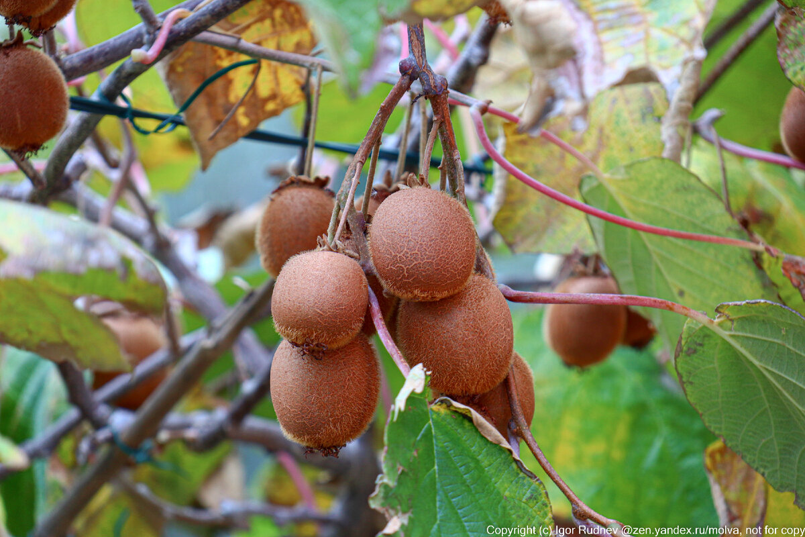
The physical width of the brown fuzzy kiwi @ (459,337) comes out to 4.8 centimetres.
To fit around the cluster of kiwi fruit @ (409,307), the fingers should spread 11.3 centimetres.
